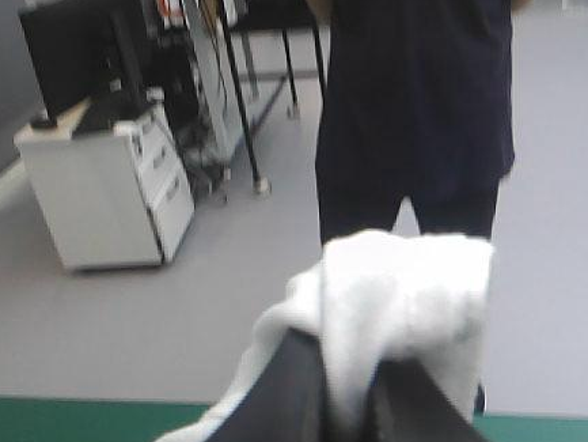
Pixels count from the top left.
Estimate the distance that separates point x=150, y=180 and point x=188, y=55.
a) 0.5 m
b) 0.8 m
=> b)
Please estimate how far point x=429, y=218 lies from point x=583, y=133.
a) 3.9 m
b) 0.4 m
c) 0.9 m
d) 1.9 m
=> d)
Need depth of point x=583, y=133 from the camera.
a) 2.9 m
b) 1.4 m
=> a)
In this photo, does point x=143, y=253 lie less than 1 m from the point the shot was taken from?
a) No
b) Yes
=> a)
